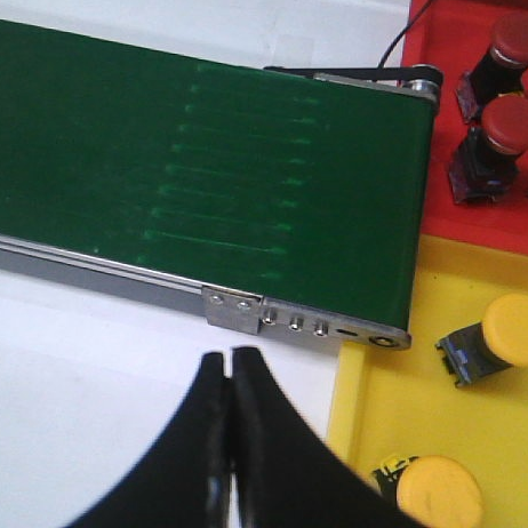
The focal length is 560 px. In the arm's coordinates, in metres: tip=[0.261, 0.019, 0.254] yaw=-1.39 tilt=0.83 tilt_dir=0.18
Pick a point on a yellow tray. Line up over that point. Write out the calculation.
Yellow tray: pixel (520, 428)
Where the gripper would land: (239, 483)
Gap right in the picture: about 0.167 m
Gap up in the picture: about 0.028 m
Picture right, in the arm's axes = (cos(yaw), sin(yaw)) = (cos(-1.39), sin(-1.39)) = (0.180, -0.984)
Picture up, in the arm's axes = (-sin(yaw), cos(yaw)) = (0.984, 0.180)
Move = gap right * picture right + gap up * picture up = 0.167 * (0.180, -0.984) + 0.028 * (0.984, 0.180) = (0.058, -0.159) m
Target = tip + move = (0.261, 0.019) + (0.058, -0.159) = (0.319, -0.140) m
Distance to move = sqrt(0.058^2 + (-0.159)^2) = 0.169 m
Already lined up (within 0.02 m)? 0.169 >= 0.02, so no
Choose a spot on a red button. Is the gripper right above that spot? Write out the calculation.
Red button: pixel (516, 122)
Where the gripper would land: (239, 483)
Gap right in the picture: about 0.165 m
Gap up in the picture: about 0.186 m
Picture right, in the arm's axes = (cos(yaw), sin(yaw)) = (cos(-1.39), sin(-1.39)) = (0.180, -0.984)
Picture up, in the arm's axes = (-sin(yaw), cos(yaw)) = (0.984, 0.180)
Move = gap right * picture right + gap up * picture up = 0.165 * (0.180, -0.984) + 0.186 * (0.984, 0.180) = (0.213, -0.129) m
Target = tip + move = (0.261, 0.019) + (0.213, -0.129) = (0.474, -0.110) m
Distance to move = sqrt(0.213^2 + (-0.129)^2) = 0.249 m
Lined up (within 0.02 m)? 0.249 >= 0.02, so no
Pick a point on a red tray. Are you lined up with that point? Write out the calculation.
Red tray: pixel (449, 39)
Where the gripper would land: (239, 483)
Gap right in the picture: about 0.176 m
Gap up in the picture: about 0.327 m
Picture right, in the arm's axes = (cos(yaw), sin(yaw)) = (cos(-1.39), sin(-1.39)) = (0.180, -0.984)
Picture up, in the arm's axes = (-sin(yaw), cos(yaw)) = (0.984, 0.180)
Move = gap right * picture right + gap up * picture up = 0.176 * (0.180, -0.984) + 0.327 * (0.984, 0.180) = (0.353, -0.114) m
Target = tip + move = (0.261, 0.019) + (0.353, -0.114) = (0.614, -0.095) m
Distance to move = sqrt(0.353^2 + (-0.114)^2) = 0.371 m
Lined up (within 0.02 m)? 0.371 >= 0.02, so no
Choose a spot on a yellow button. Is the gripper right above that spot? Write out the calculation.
Yellow button: pixel (520, 327)
Where the gripper would land: (239, 483)
Gap right in the picture: about 0.141 m
Gap up in the picture: about 0.065 m
Picture right, in the arm's axes = (cos(yaw), sin(yaw)) = (cos(-1.39), sin(-1.39)) = (0.180, -0.984)
Picture up, in the arm's axes = (-sin(yaw), cos(yaw)) = (0.984, 0.180)
Move = gap right * picture right + gap up * picture up = 0.141 * (0.180, -0.984) + 0.065 * (0.984, 0.180) = (0.089, -0.127) m
Target = tip + move = (0.261, 0.019) + (0.089, -0.127) = (0.350, -0.108) m
Distance to move = sqrt(0.089^2 + (-0.127)^2) = 0.155 m
Lined up (within 0.02 m)? 0.155 >= 0.02, so no
